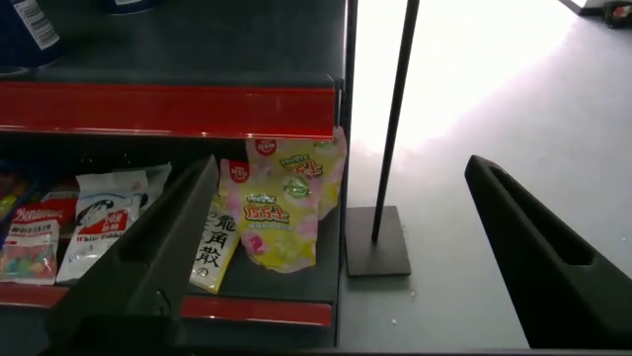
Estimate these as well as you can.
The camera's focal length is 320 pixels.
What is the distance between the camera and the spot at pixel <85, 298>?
0.064 m
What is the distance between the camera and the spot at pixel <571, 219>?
1.317 m
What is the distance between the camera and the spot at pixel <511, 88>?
1.800 m
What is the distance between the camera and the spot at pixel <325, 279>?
0.586 m
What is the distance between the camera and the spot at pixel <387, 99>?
1.755 m
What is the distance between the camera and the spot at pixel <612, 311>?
0.065 m
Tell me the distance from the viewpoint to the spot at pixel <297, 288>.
0.576 m
